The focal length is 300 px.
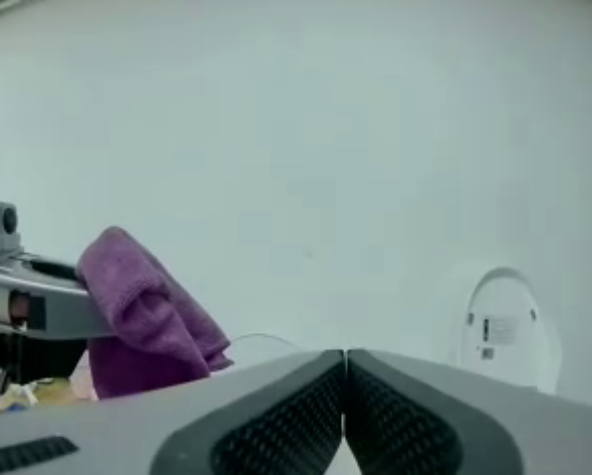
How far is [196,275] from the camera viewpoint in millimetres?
1196

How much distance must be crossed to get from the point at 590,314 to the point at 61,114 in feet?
8.834

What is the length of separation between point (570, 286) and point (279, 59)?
5.180 feet

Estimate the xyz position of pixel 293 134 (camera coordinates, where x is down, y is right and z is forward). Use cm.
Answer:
(-40.2, -1.3, 114.8)

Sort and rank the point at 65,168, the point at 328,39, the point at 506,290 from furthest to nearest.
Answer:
the point at 65,168, the point at 328,39, the point at 506,290

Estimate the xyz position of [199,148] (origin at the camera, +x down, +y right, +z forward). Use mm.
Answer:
(-356, -402, 1201)

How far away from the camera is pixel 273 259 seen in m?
1.156

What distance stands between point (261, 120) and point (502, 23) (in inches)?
47.79

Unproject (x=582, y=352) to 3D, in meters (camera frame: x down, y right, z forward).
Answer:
(0.552, 1.228, 0.966)

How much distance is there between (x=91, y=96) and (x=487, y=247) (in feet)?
6.308

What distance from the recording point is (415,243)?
1.085 metres

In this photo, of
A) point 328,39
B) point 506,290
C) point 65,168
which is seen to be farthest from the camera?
point 65,168

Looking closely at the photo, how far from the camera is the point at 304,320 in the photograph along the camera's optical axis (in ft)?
3.733

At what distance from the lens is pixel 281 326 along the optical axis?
1.149 metres

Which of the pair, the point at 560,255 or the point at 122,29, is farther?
the point at 122,29

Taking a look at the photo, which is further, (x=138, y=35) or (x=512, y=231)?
(x=138, y=35)

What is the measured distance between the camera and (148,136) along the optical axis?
1236 mm

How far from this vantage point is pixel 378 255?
110.3 cm

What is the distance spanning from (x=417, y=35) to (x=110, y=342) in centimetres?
143.9

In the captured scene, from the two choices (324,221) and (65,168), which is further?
(65,168)

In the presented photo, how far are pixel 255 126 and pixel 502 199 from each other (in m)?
1.036

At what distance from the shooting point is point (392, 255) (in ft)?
3.595

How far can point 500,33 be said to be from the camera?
1.013 m
